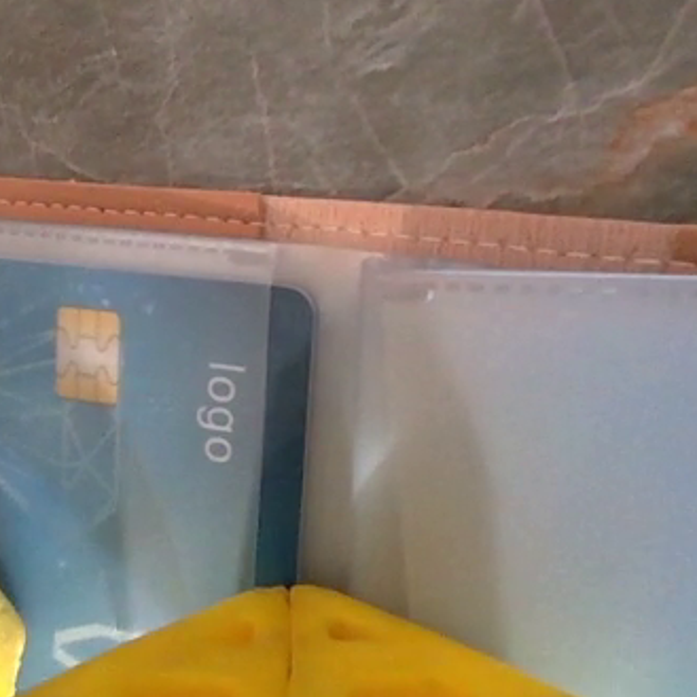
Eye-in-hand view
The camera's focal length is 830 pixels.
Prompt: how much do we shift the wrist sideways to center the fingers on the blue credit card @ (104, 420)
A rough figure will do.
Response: 0.02 metres left

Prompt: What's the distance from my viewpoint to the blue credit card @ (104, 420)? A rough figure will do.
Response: roughly 0.10 metres

